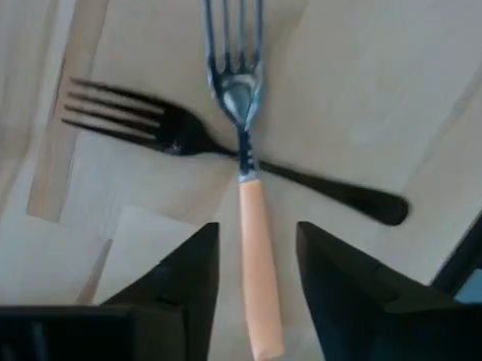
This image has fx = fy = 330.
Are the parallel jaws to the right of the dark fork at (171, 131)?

yes

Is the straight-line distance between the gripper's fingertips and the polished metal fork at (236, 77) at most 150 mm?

yes

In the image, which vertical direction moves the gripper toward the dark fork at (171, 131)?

up

